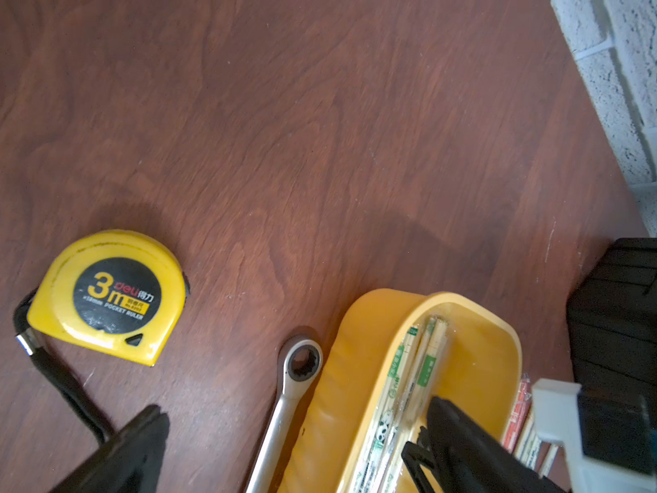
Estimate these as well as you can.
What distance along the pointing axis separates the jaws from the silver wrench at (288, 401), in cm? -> Approximately 7.0 centimetres
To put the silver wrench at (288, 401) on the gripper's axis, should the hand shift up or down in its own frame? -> Down
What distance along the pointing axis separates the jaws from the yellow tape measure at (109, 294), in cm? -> Approximately 4.2 centimetres
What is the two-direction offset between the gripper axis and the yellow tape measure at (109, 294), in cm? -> 8.8 centimetres to the left, then 1.4 centimetres up
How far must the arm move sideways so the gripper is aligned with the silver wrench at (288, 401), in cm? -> 1.0 centimetres to the left
